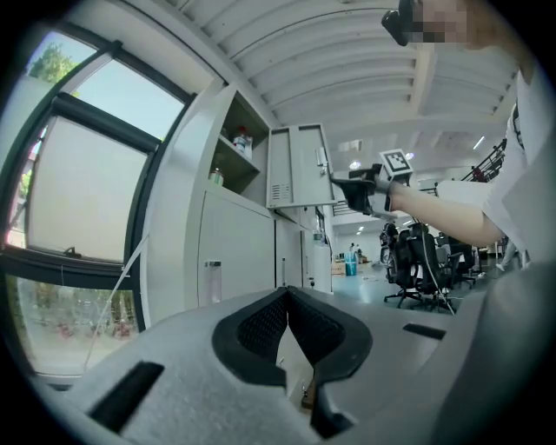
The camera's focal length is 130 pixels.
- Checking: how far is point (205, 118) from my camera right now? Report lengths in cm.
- 33.0 cm
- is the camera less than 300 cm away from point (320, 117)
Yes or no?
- yes
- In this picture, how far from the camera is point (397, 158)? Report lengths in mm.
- 221 mm
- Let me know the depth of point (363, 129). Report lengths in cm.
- 130.1 cm
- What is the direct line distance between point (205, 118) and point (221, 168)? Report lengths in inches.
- 8.3 in
